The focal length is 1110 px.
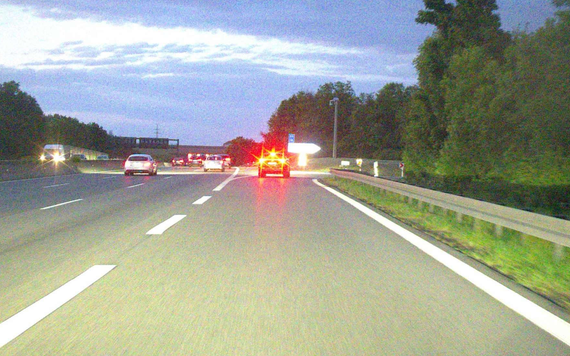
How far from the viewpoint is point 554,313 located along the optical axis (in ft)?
33.8

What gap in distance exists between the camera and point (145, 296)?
38.7 ft

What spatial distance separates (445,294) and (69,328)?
4.20m

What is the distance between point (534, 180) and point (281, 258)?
1232 centimetres

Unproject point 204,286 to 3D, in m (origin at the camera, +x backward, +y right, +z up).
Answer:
(-12.39, -0.90, -1.21)

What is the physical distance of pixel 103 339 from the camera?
9.00m

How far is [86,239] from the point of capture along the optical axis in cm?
1892

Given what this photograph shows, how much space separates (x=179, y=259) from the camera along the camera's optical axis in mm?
15636

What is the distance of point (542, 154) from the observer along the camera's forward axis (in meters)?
28.6

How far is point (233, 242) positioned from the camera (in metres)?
18.3

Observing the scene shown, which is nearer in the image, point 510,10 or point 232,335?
point 232,335

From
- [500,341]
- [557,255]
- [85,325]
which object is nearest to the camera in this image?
[500,341]

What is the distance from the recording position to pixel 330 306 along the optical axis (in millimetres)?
11022

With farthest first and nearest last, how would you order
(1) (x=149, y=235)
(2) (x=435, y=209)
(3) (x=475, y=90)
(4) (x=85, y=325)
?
(3) (x=475, y=90)
(2) (x=435, y=209)
(1) (x=149, y=235)
(4) (x=85, y=325)

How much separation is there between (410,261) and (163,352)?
757 cm

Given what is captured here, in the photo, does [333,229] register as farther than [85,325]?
Yes

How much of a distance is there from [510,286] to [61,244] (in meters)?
8.22

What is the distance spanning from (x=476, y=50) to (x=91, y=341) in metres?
31.5

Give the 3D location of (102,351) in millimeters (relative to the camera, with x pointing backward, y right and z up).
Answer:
(-8507, -1399, -1319)

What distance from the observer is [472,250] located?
681 inches

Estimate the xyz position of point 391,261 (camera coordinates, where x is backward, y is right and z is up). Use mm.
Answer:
(-15254, 1462, -1143)

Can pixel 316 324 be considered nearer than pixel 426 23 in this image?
Yes

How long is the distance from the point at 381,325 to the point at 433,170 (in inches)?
1388
